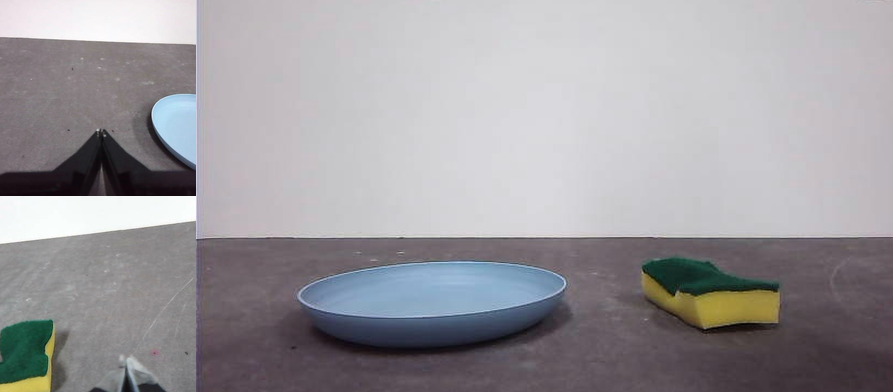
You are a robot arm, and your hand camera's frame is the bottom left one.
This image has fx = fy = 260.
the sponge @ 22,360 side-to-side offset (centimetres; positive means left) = 11.1
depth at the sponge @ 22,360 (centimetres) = 27.7
